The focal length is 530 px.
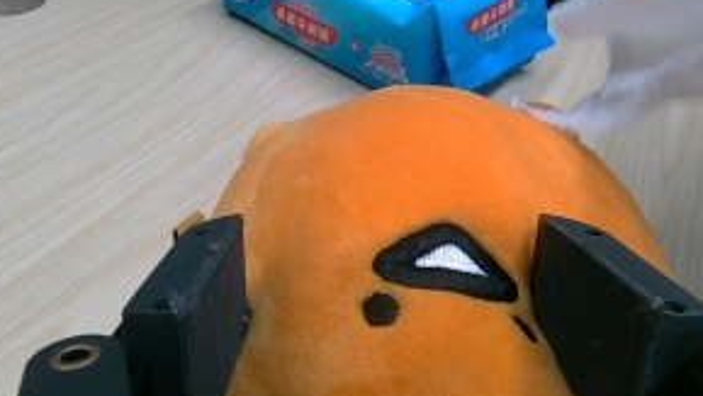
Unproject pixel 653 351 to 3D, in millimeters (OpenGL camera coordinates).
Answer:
(40, -20, -69)

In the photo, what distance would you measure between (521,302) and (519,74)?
0.290 meters

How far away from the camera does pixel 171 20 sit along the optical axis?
0.378 meters

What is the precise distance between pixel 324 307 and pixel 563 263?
4.1 cm

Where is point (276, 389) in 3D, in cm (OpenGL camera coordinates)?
(-1.3, -3.2, -8.7)

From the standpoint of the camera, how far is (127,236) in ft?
0.724

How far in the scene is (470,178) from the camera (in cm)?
10.3

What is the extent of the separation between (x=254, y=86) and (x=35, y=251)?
0.513ft

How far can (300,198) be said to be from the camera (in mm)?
102

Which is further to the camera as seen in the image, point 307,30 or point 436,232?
point 307,30

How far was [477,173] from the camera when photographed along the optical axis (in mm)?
105

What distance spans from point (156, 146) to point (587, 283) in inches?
9.22

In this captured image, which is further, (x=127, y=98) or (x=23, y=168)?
(x=127, y=98)

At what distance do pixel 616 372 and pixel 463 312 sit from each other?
25mm

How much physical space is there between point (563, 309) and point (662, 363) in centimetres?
1.9

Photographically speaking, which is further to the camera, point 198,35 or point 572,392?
point 198,35

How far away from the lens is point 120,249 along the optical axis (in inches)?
8.46

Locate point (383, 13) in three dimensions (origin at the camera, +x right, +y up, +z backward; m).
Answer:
(0.017, 0.100, -0.291)

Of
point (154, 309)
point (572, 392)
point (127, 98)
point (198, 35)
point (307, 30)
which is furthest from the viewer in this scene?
point (198, 35)

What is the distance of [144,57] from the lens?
33.6 centimetres

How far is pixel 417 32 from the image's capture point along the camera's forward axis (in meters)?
0.283

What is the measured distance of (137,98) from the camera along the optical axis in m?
0.300

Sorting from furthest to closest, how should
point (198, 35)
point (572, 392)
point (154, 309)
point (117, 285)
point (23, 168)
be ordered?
point (198, 35) > point (23, 168) > point (117, 285) > point (572, 392) > point (154, 309)
